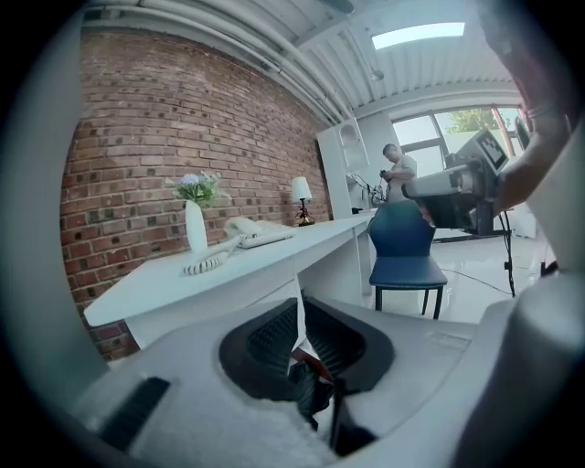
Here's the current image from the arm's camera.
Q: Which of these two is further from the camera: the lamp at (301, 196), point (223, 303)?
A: The lamp at (301, 196) lies farther out.
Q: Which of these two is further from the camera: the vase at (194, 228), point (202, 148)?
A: Point (202, 148) lies farther out.
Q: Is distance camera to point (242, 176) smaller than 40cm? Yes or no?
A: No
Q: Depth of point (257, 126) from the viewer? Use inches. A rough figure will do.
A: Roughly 37in from the viewpoint.
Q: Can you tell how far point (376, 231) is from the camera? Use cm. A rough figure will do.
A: The camera is 90cm from point (376, 231).
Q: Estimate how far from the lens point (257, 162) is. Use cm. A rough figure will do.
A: 94cm.
